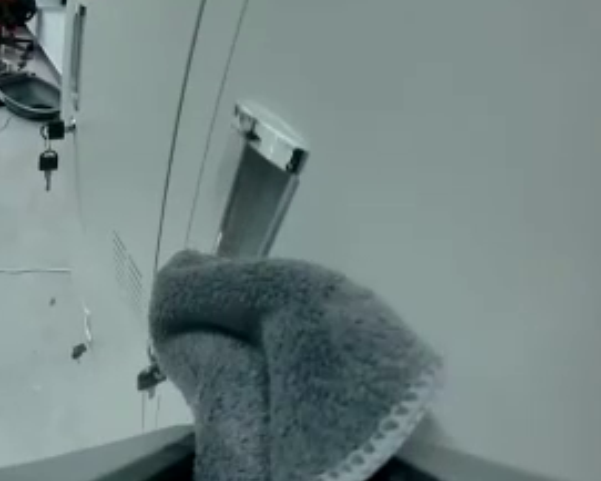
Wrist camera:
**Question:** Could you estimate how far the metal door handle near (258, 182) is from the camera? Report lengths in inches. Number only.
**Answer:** 5.0

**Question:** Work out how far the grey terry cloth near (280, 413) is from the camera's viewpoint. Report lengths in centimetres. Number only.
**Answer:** 7.6

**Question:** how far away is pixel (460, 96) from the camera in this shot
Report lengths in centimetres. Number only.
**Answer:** 7.3

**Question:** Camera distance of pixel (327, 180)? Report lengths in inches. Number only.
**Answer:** 4.2

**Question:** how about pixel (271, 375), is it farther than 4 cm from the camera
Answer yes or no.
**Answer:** Yes

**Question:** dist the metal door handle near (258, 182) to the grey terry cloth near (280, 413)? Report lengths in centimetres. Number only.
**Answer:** 8.3

